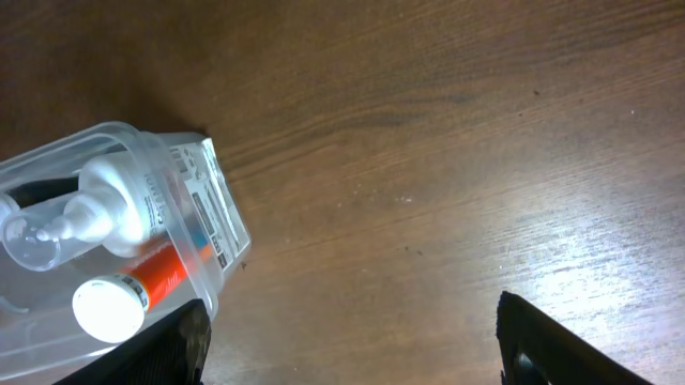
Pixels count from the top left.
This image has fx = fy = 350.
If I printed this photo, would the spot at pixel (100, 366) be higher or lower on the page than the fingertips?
lower

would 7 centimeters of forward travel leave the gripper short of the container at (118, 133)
yes

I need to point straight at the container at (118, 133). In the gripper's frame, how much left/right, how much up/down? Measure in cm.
left by 11.9 centimeters and up by 2.3 centimeters

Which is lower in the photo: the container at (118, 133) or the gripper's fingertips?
the gripper's fingertips

